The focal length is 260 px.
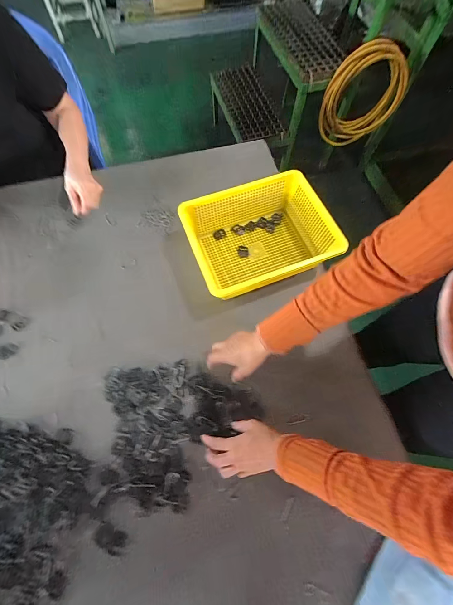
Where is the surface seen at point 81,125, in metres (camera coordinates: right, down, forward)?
(-0.390, -0.476, 0.699)

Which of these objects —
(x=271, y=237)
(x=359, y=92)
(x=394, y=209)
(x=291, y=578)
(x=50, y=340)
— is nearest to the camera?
(x=291, y=578)

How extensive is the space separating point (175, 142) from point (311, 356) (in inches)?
67.75

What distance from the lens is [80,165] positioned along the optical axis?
63.2 centimetres

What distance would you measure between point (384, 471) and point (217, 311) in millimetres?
392

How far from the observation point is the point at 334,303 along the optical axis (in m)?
0.367

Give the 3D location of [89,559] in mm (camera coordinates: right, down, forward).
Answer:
(-223, 418, 422)

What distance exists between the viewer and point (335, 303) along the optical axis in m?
0.367

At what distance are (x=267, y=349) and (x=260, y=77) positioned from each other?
1784 mm

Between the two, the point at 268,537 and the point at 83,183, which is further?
the point at 83,183

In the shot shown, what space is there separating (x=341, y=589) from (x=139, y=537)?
331 mm

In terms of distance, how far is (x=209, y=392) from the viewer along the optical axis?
1.697 feet

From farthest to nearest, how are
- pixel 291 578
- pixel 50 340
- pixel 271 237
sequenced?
pixel 271 237
pixel 50 340
pixel 291 578

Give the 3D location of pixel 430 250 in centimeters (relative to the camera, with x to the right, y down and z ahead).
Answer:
(21.4, -5.5, 27.3)

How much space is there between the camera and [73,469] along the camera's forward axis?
1.548 ft

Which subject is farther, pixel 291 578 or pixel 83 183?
pixel 83 183

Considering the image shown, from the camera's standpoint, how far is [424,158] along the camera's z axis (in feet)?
5.855

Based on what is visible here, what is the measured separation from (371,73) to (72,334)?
1.569 m

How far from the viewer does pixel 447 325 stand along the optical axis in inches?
16.64

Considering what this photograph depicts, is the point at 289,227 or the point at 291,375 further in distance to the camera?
the point at 289,227

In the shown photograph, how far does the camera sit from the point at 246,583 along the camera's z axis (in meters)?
0.416

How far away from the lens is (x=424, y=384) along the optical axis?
22.35 inches

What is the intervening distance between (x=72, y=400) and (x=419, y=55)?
6.197 feet
